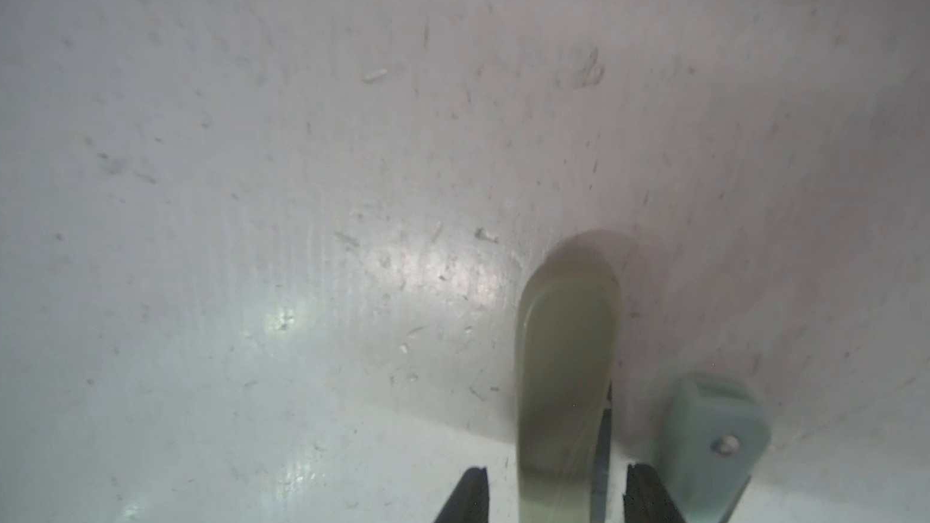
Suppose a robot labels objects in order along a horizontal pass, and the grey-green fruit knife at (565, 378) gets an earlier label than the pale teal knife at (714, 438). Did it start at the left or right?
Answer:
Left.
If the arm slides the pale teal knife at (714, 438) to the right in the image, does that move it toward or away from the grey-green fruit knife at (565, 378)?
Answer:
Away from.
